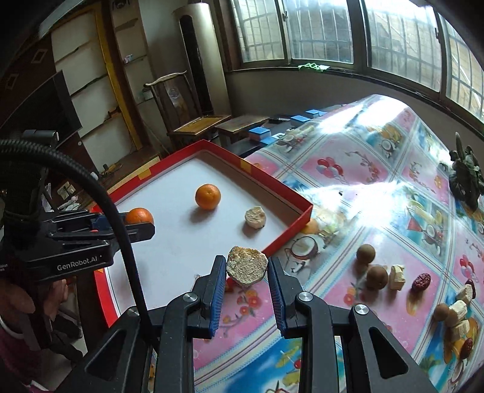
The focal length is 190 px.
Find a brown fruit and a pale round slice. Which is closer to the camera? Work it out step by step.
Brown fruit: pixel (377, 276), depth ~ 14.0 cm
Pale round slice: pixel (246, 264), depth ~ 11.6 cm
Comparison: 11.6 < 14.0
Closer to the camera: pale round slice
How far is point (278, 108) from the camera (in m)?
1.438
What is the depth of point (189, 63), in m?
1.250
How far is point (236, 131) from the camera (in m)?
1.182
